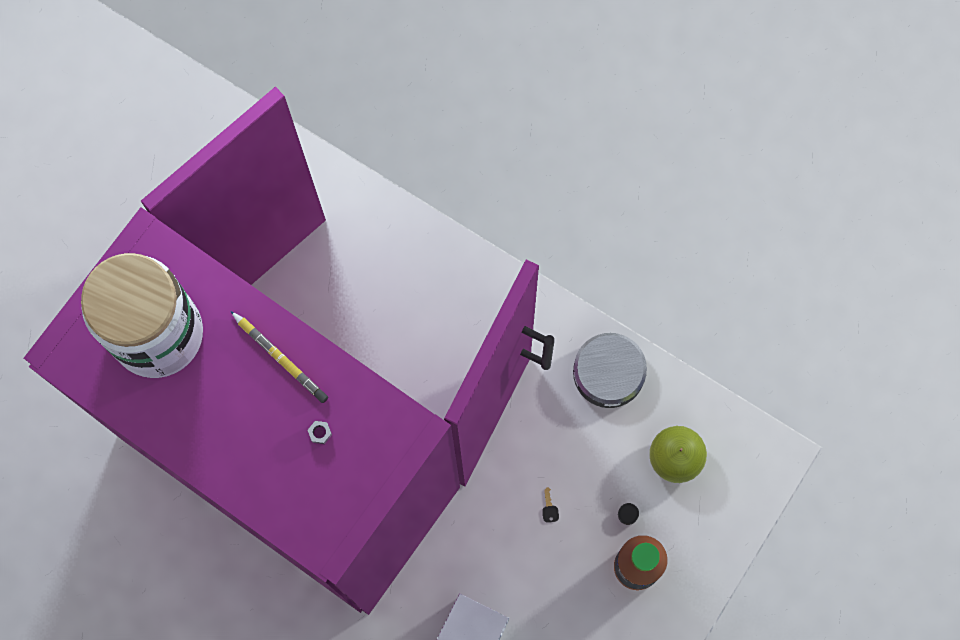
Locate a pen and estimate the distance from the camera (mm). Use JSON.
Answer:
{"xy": [280, 358], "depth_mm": 1746}

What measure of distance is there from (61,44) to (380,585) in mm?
790

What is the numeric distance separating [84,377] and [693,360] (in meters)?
1.563

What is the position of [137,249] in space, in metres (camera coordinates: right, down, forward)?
(-0.326, -0.067, 1.779)

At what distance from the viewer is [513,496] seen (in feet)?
7.148

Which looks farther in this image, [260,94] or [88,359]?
[260,94]

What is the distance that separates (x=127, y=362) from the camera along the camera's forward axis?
1683 mm

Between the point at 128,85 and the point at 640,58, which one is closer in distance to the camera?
the point at 128,85

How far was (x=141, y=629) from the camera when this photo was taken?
2149 mm

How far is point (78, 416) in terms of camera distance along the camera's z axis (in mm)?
2204

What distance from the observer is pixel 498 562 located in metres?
2.162

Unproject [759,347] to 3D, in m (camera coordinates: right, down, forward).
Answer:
(0.470, 0.046, 3.139)

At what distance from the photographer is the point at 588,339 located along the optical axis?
7.278ft

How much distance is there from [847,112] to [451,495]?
4.549 feet

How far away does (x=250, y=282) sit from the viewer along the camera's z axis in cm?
222.2

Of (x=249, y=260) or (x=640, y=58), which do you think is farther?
(x=640, y=58)

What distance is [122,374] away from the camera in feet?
5.750

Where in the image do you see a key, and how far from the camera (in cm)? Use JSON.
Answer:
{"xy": [549, 508], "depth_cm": 217.2}

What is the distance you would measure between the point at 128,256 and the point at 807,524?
1.721 metres
